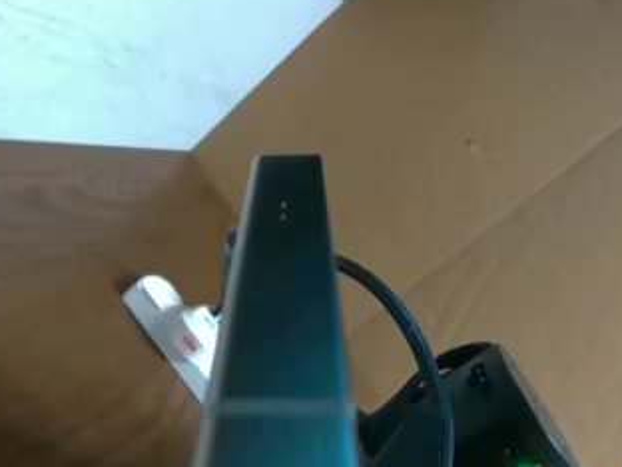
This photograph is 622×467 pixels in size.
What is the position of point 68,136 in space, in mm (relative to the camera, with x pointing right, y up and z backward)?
(-299, 119, -792)

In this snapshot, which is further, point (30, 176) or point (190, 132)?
point (190, 132)

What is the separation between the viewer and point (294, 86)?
105.2cm

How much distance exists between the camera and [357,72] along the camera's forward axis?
1.01m

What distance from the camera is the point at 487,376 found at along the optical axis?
250 mm

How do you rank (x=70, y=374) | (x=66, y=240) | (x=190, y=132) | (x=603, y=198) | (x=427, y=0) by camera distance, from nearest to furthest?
(x=70, y=374)
(x=66, y=240)
(x=603, y=198)
(x=427, y=0)
(x=190, y=132)

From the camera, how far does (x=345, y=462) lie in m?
0.07

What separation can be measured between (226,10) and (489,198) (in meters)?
0.46

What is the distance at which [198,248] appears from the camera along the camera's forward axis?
0.91 m

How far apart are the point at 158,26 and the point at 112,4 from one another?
9.6cm

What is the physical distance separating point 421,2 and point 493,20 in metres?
0.11

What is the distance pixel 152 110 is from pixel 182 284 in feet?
0.84

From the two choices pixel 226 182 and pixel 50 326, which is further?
pixel 226 182

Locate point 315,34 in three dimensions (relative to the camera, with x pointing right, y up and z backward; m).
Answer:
(0.007, 0.317, -1.036)

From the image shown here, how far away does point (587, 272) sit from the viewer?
36.11 inches

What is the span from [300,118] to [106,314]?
526 mm

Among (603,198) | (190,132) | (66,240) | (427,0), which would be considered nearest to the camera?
(66,240)

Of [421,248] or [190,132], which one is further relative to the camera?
[190,132]

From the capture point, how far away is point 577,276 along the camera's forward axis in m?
0.92

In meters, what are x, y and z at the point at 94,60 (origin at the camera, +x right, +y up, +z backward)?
(-0.233, 0.185, -0.692)

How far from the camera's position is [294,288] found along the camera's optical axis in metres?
0.09

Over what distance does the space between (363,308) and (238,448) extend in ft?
3.12

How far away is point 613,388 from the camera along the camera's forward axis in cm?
91.2
